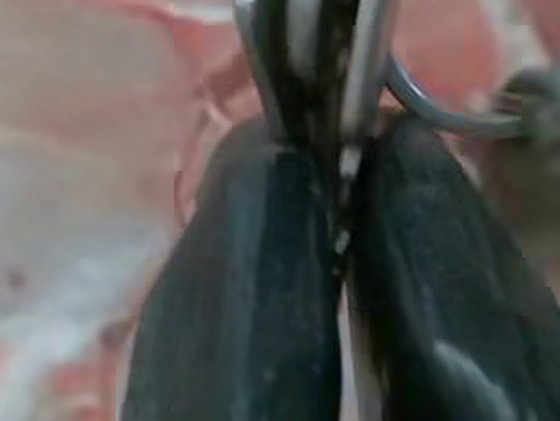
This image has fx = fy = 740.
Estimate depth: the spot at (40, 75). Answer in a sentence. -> The z-distance from the camera to the spot at (40, 75) is 0.191 meters.
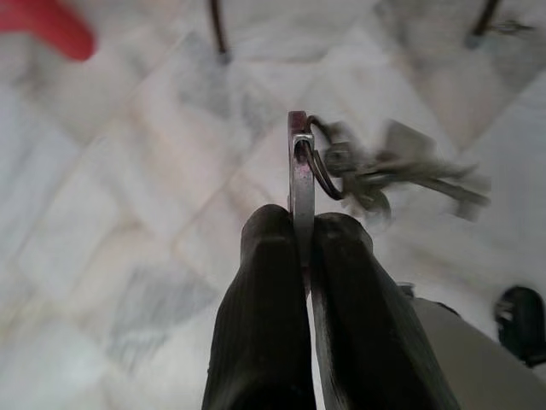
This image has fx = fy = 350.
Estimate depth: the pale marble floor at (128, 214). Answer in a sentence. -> The z-distance from the camera to the pale marble floor at (128, 214) is 0.691 meters.
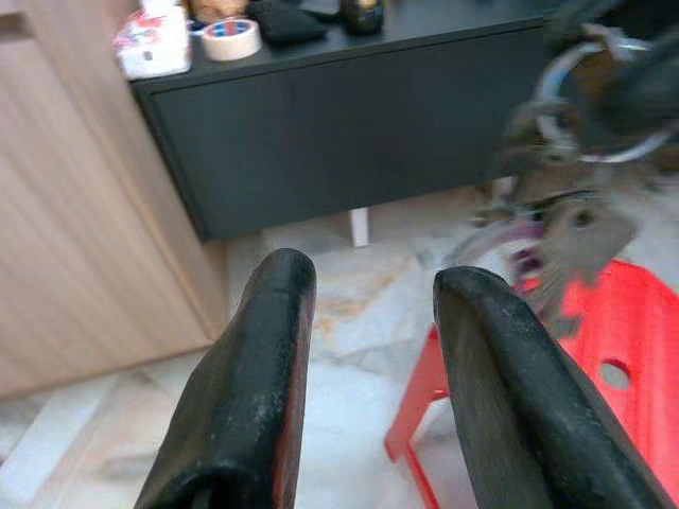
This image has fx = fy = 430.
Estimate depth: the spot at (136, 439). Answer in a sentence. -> The z-distance from the camera to the spot at (136, 439) is 0.824 meters.
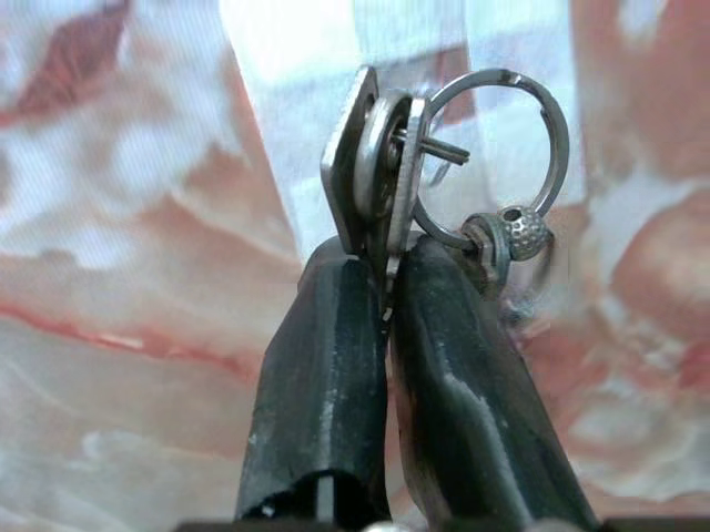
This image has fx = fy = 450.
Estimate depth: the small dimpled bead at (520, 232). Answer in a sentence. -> The z-distance from the camera to the small dimpled bead at (520, 232) is 0.106 meters.
